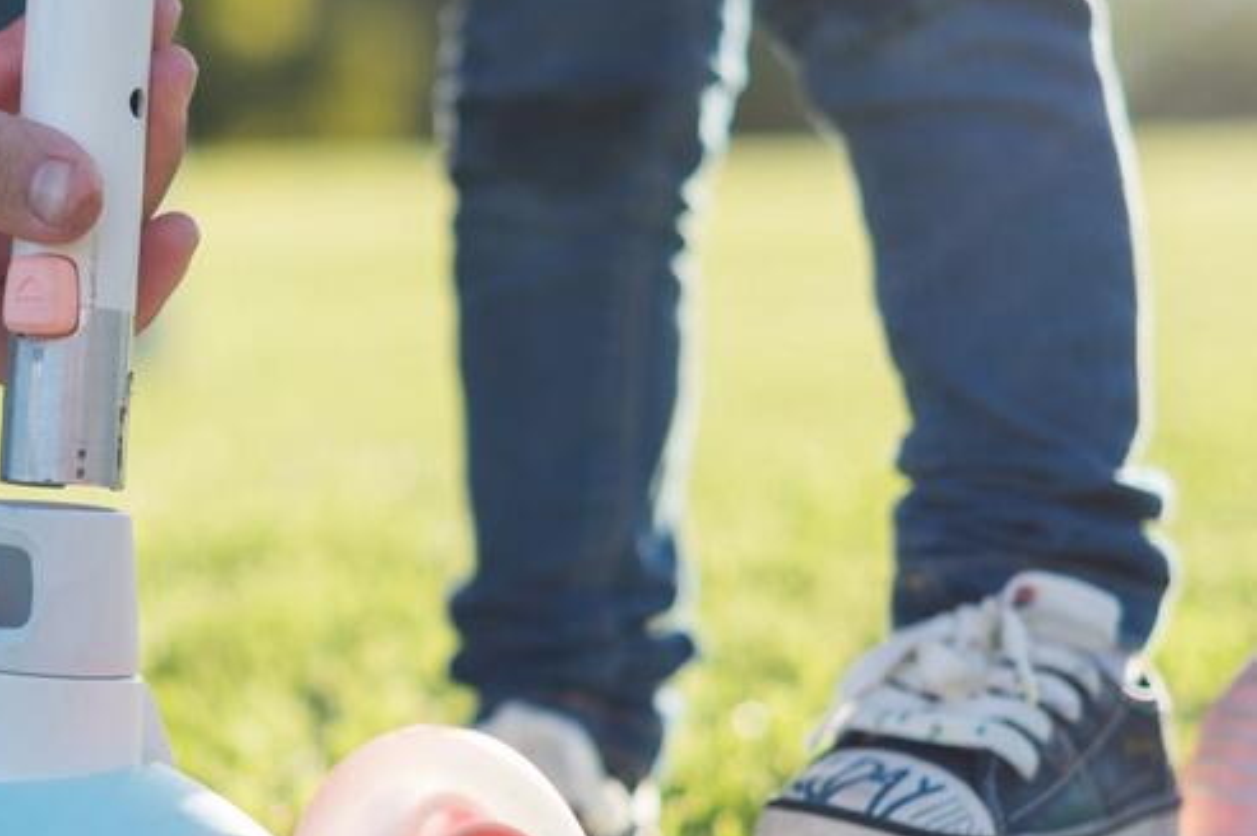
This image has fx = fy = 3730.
Query: What depth would a depth sensor at the camera report for the child's sneaker at (988,755)?
Result: 116.6 centimeters
Query: how far apart the child's sneaker at (988,755) and the shoelace at (967,686)
Result: 3.3 centimeters
